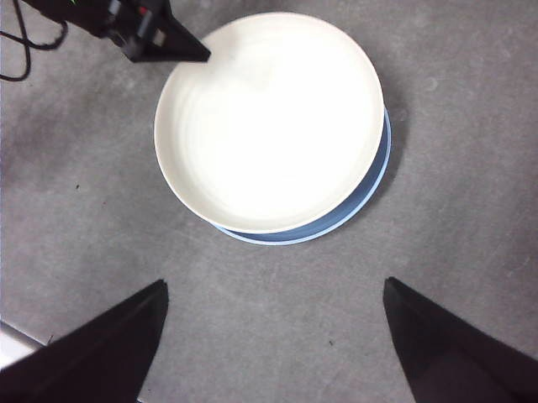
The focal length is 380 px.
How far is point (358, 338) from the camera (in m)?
0.307
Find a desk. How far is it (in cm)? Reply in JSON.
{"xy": [454, 210], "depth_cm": 32.5}
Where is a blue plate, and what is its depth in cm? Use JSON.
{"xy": [370, 180], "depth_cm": 32.8}
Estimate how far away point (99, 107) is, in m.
0.453
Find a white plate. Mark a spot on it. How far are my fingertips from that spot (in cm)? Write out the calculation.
Where the fingertips would meet: at (278, 291), depth ≈ 12.3 cm
White plate: at (270, 117), depth ≈ 36.7 cm
Ahead = object depth - fingertip depth = 36.7 - 12.3 = 24.4 cm
Right of the fingertips ≈ -0.6 cm
Down from the fingertips ≈ -11.0 cm
Total distance = sqrt(ahead^2 + right^2 + down^2) = sqrt(24.4^2 + (-0.6)^2 + (-11.0)^2) = 26.8 cm
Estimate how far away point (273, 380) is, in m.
0.310
